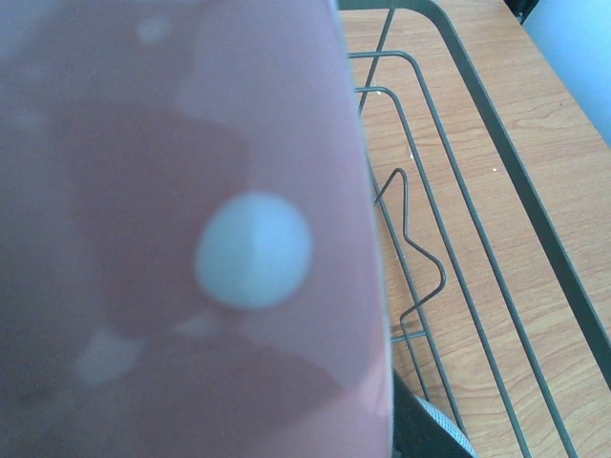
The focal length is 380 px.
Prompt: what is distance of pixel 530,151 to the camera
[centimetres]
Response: Pixel 530,151 sits about 35.1 cm away.

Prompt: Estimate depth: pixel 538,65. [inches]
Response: It's 16.0 in away.

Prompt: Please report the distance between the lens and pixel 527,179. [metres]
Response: Estimated at 0.186 m.

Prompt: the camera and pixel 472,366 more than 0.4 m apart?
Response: no

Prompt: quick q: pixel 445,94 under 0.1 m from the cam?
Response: no

